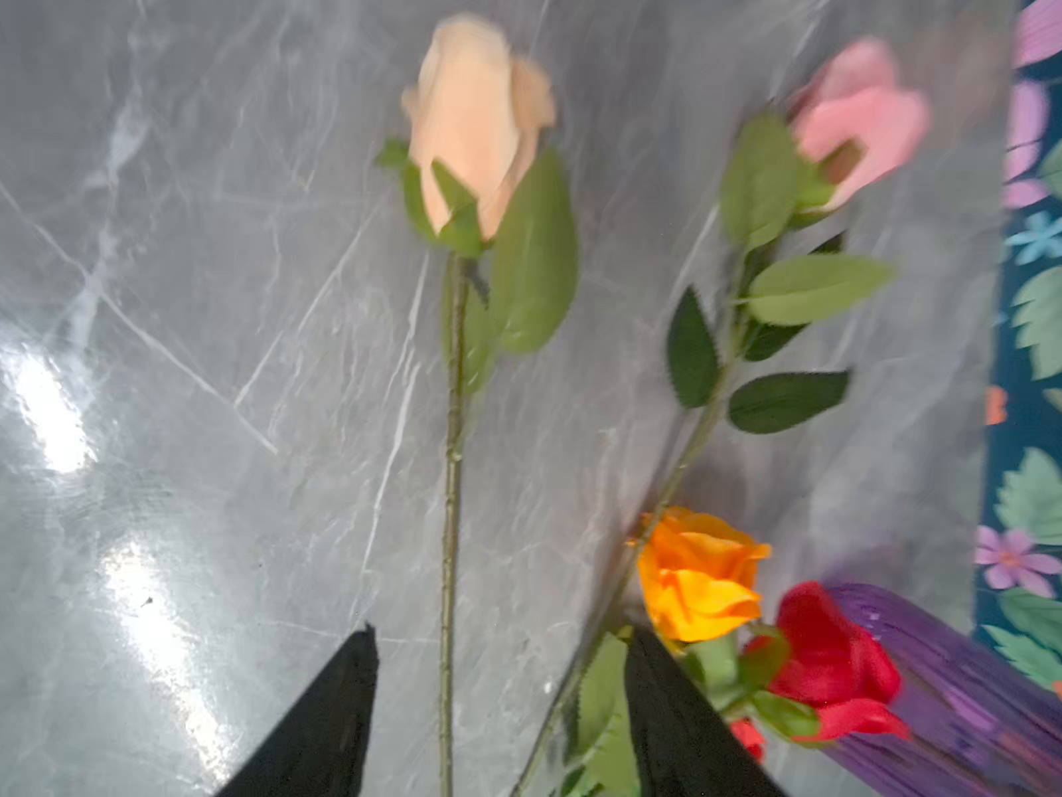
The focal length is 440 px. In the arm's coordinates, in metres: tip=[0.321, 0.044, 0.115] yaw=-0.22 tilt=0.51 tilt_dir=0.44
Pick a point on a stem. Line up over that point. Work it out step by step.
Stem: pixel (458, 289)
Where the gripper would land: (403, 497)
Gap right in the picture ~ 0.023 m
Gap up in the picture ~ 0.079 m
Picture right, in the arm's axes = (cos(yaw), sin(yaw)) = (cos(-0.22), sin(-0.22)) = (0.976, -0.218)
Picture up, in the arm's axes = (-sin(yaw), cos(yaw)) = (0.218, 0.976)
Move = gap right * picture right + gap up * picture up = 0.023 * (0.976, -0.218) + 0.079 * (0.218, 0.976) = (0.040, 0.072) m
Goal = tip + move = (0.321, 0.044) + (0.040, 0.072) = (0.361, 0.116) m
Length of the move = sqrt(0.040**2 + 0.072**2) = 0.082 m
Already lined up (within 0.02 m)? 0.082 >= 0.02, so no
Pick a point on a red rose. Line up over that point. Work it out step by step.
Red rose: pixel (838, 673)
Where the gripper would land: (403, 497)
Gap right in the picture ~ 0.157 m
Gap up in the picture ~ -0.065 m
Picture right, in the arm's axes = (cos(yaw), sin(yaw)) = (cos(-0.22), sin(-0.22)) = (0.976, -0.218)
Picture up, in the arm's axes = (-sin(yaw), cos(yaw)) = (0.218, 0.976)
Move = gap right * picture right + gap up * picture up = 0.157 * (0.976, -0.218) + (-0.065) * (0.218, 0.976) = (0.139, -0.098) m
Goal = tip + move = (0.321, 0.044) + (0.139, -0.098) = (0.460, -0.054) m
Length of the move = sqrt(0.139**2 + (-0.098)**2) = 0.170 m
Already lined up (within 0.02 m)? 0.170 >= 0.02, so no
